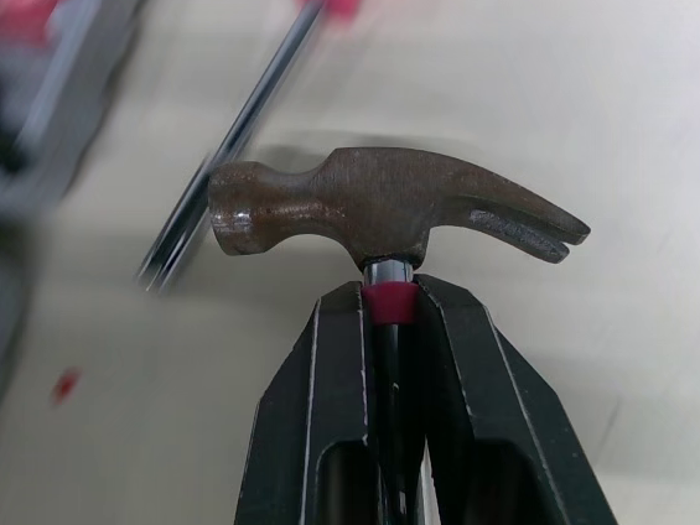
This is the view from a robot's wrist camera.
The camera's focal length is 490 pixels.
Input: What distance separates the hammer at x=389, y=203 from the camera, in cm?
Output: Around 10.0 cm.
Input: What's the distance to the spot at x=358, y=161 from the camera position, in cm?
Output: Around 10.3 cm.
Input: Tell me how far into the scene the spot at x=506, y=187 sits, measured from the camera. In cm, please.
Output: Around 9.8 cm.
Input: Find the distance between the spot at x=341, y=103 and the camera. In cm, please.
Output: Around 13.5 cm.
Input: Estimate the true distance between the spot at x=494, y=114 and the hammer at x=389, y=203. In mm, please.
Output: Around 50 mm.
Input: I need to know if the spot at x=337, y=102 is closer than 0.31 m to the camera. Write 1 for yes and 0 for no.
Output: 1
